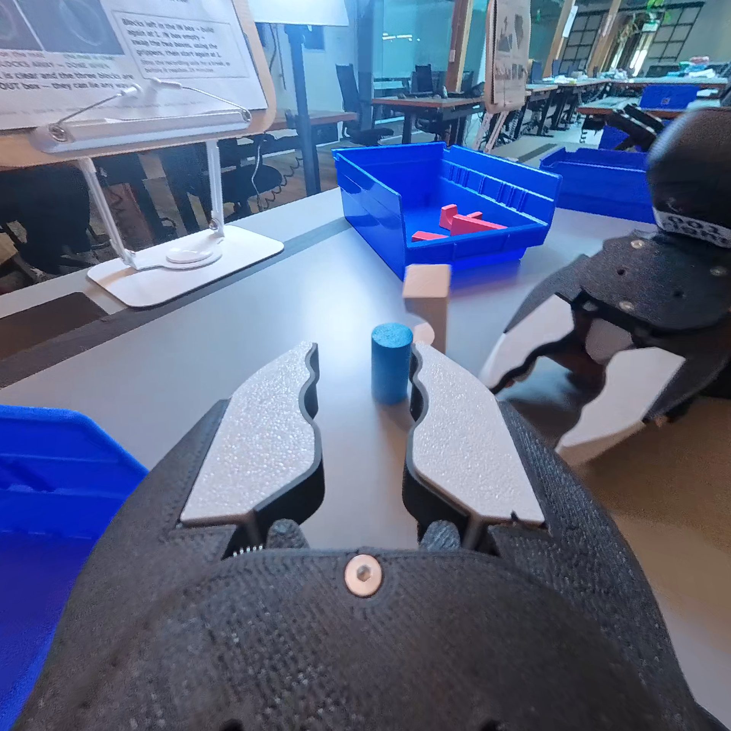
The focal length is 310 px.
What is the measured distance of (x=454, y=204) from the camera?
556 millimetres

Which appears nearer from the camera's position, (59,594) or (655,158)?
(655,158)

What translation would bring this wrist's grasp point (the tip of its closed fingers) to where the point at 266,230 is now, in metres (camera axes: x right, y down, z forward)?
(-0.170, -0.224, 0.382)

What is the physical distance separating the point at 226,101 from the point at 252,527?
0.46 meters

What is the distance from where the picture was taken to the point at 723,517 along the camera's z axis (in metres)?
0.18

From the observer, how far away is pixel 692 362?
0.16 m

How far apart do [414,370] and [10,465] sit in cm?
18.0

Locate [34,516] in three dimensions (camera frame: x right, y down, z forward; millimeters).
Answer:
(-176, 80, 163)

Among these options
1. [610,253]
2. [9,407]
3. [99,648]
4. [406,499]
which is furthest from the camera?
[610,253]

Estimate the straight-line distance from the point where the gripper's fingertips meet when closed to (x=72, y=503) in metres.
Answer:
0.17

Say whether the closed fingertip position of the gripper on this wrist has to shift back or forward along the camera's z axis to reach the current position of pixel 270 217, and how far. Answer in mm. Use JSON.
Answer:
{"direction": "forward", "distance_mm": 430}

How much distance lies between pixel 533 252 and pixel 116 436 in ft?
1.76

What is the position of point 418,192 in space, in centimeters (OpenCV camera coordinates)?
(10.3, -33.4, 59.1)

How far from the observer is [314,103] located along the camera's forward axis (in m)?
4.86

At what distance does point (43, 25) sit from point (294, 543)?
43.7cm

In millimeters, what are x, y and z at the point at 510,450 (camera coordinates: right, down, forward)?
(37, 21, 77)

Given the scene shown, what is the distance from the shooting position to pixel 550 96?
16.034 ft

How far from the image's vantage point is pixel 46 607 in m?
0.15

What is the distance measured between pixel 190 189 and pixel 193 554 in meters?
2.16

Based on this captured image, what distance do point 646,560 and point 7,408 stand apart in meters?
0.31

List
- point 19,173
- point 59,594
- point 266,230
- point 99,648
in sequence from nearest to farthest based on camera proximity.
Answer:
point 99,648, point 59,594, point 266,230, point 19,173

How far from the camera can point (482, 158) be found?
47.3cm

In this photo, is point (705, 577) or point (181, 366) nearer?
point (705, 577)

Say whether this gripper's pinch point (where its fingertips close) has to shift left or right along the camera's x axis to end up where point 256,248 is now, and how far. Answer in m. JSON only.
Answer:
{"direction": "left", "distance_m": 0.163}

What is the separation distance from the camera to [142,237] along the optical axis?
1.68 m

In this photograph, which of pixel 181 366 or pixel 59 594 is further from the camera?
pixel 181 366

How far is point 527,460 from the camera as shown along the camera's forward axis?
74 millimetres
